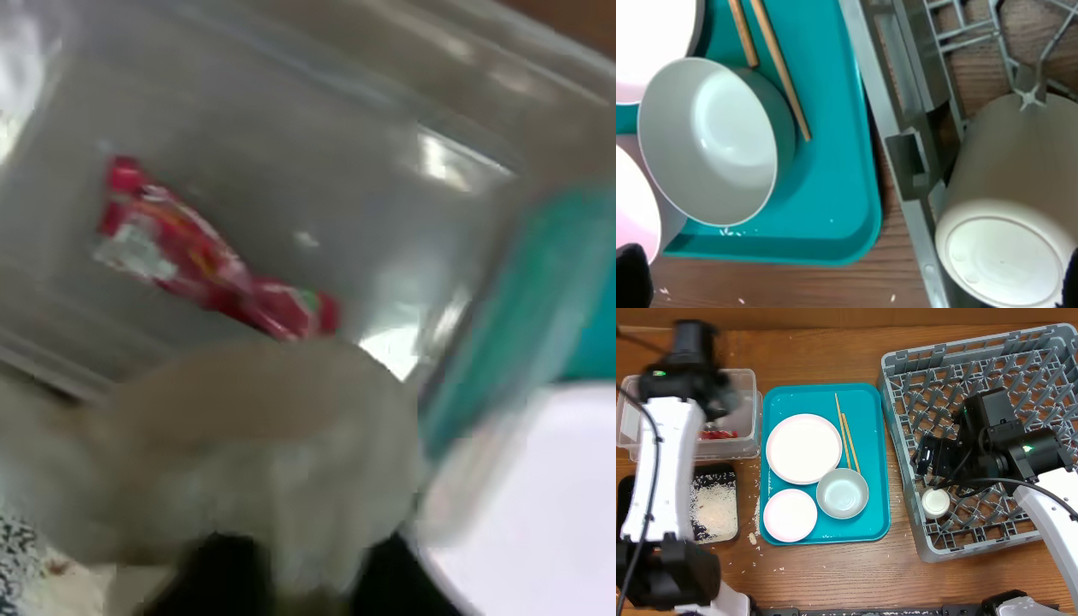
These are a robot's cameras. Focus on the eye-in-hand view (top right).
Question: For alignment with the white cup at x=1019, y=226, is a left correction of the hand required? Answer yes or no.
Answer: no

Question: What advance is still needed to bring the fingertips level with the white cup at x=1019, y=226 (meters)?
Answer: 0.05 meters.

